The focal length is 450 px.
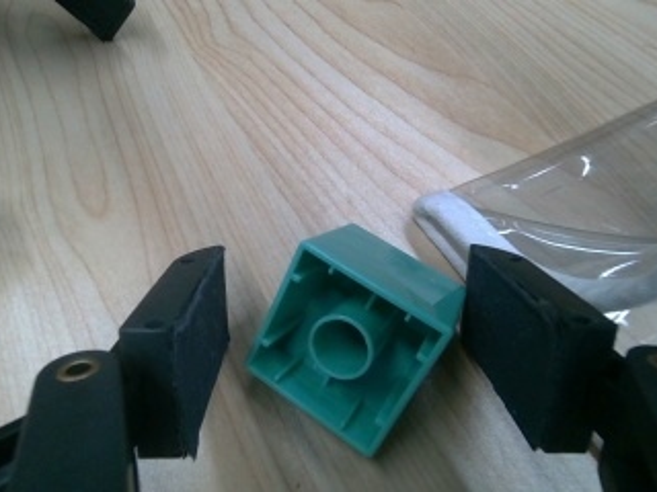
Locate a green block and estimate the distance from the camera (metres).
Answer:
[348, 347], 0.090 metres

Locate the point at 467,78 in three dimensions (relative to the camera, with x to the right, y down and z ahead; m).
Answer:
(0.048, -0.059, 0.158)

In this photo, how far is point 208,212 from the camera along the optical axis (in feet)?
0.403

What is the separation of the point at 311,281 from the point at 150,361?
0.029 meters

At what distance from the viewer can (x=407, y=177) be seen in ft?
0.438

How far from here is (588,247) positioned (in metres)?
0.122

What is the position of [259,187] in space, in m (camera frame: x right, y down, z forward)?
(-0.020, -0.017, 0.128)

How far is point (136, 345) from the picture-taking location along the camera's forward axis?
0.199ft

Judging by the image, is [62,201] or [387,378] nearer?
[387,378]

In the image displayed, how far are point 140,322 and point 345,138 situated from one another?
96 mm

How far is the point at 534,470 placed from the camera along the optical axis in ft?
0.311

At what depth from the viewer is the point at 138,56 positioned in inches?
6.12

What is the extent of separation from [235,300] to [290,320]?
25 millimetres

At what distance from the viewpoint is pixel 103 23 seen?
0.499ft

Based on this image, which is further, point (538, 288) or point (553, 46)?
point (553, 46)

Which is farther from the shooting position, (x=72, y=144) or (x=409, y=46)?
(x=409, y=46)

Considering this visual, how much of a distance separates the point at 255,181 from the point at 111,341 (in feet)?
0.189

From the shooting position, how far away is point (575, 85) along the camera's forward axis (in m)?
0.160
